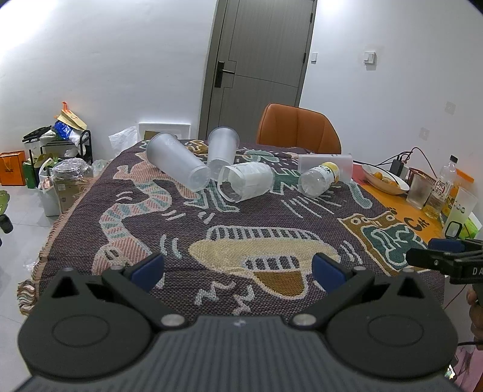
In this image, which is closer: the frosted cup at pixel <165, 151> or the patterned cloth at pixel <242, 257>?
the patterned cloth
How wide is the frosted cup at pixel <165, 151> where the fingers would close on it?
about 2.6 inches
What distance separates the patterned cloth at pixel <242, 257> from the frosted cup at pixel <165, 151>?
about 10.8 inches
